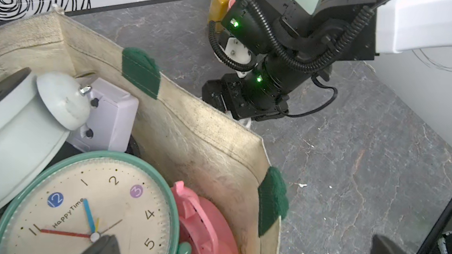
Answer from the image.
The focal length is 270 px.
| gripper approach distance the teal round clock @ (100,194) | 99 millimetres. |
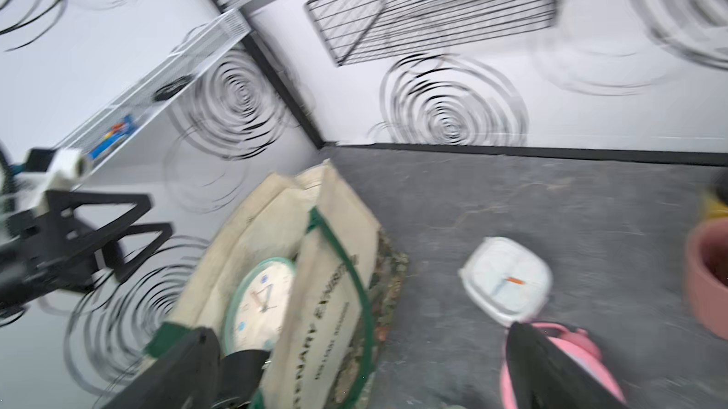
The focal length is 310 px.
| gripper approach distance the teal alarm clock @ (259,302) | 219 millimetres. |
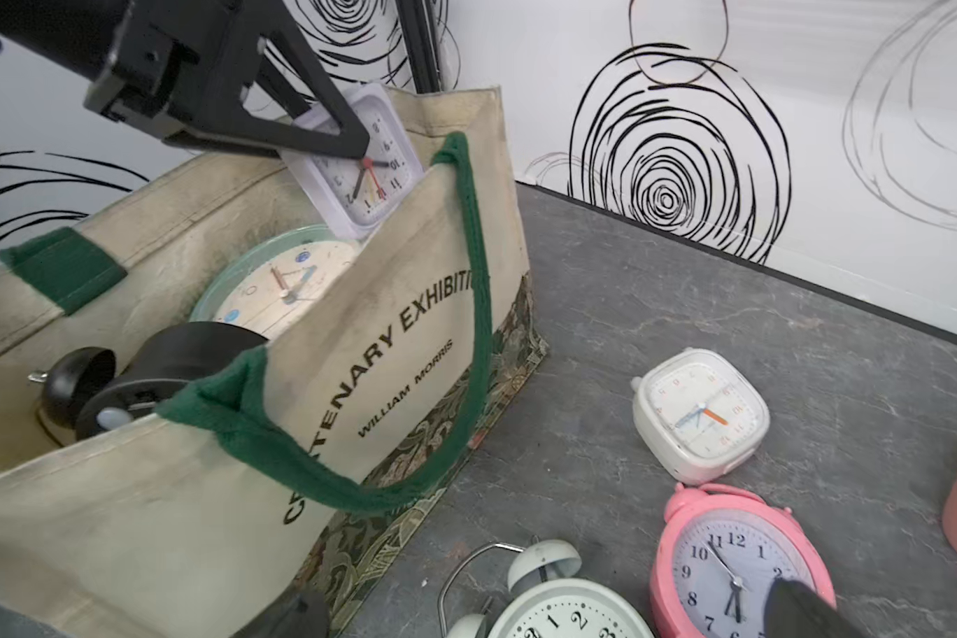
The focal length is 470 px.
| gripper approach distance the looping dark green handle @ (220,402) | 72 millimetres. |
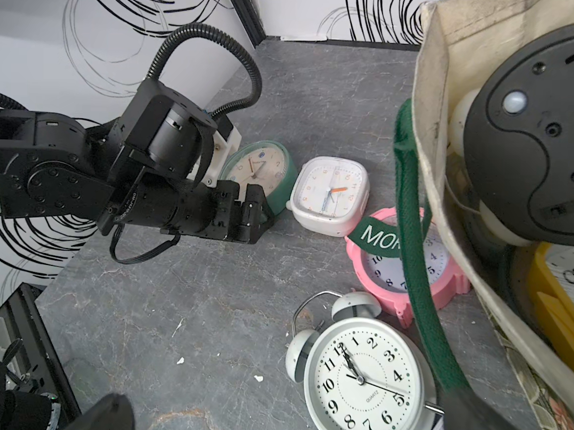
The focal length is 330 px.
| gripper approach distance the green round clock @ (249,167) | 409 millimetres. |
